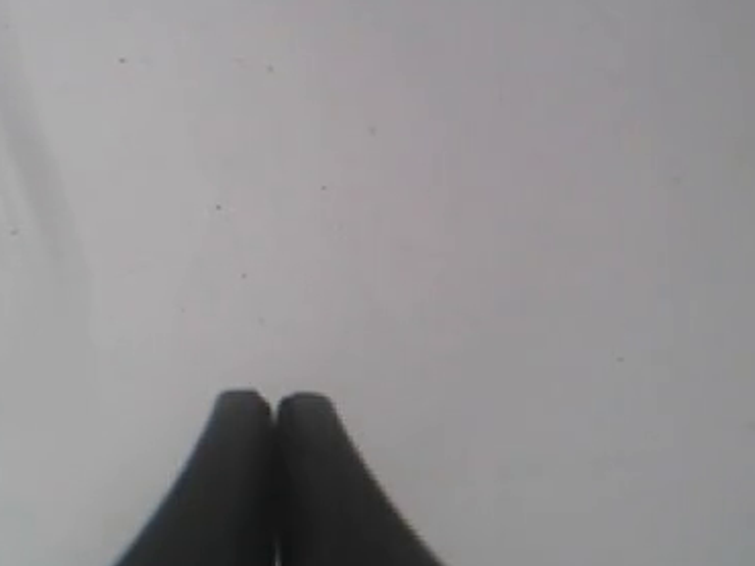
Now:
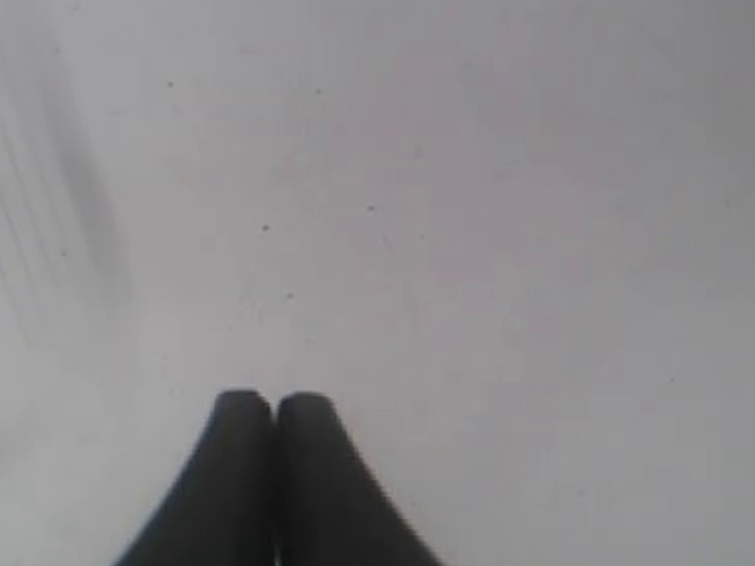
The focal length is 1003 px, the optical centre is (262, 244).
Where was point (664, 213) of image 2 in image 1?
[612, 193]
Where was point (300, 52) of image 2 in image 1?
[253, 30]
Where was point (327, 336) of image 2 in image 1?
[280, 316]
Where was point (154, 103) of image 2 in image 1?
[105, 80]
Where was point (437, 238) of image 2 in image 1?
[390, 217]
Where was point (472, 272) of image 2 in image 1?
[424, 252]
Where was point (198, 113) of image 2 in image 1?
[150, 91]
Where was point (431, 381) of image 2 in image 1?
[384, 360]
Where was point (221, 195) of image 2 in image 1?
[173, 174]
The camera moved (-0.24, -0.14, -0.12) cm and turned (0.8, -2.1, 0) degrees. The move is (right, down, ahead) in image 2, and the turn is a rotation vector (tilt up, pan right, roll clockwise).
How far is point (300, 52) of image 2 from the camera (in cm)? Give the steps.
In image 1: (253, 30)
Lens distortion: small
Without the rotation = (253, 30) rotated by (-0.8, 2.1, 0) degrees = (290, 45)
Shift in x = 290 - 300 = -10 px
Pixels from centre = 290 - 262 = 28 px
Depth = (focal length * move right - pixels from centre * move ahead) / shift = (1003 * (-0.24) - 28 * (-0.12)) / (-10) = (-240.72 - (-3.36)) / (-10) = -237.36 / (-10) = 23.7 cm
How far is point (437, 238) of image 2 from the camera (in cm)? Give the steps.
In image 1: (390, 217)
Lens distortion: small
Without the rotation = (390, 217) rotated by (-0.8, 2.1, 0) degrees = (428, 231)
Shift in x = 428 - 437 = -9 px, too small to triangulate
Estimated depth: about 24.6 cm
